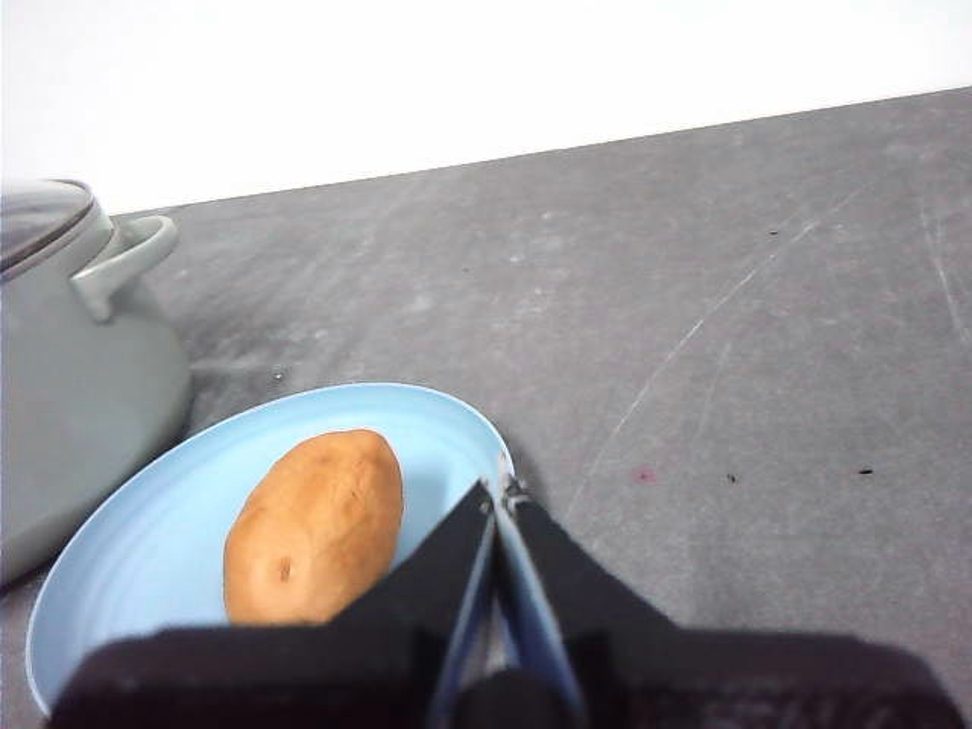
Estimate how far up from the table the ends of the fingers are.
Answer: I'd estimate 4.9 inches.
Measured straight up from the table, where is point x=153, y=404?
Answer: It's 1.8 inches up.
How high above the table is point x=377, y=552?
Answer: It's 1.1 inches up.
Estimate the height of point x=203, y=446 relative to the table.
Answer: It's 0.9 inches up.
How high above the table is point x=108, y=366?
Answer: It's 3.1 inches up.
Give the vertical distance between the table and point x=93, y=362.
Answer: It's 3.3 inches up.
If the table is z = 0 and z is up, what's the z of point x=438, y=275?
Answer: It's 0.0 inches up.
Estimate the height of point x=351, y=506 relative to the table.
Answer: Its height is 1.9 inches.
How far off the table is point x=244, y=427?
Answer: Its height is 0.9 inches.
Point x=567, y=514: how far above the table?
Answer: It's 0.0 inches up.
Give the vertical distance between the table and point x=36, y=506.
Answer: Its height is 1.7 inches.
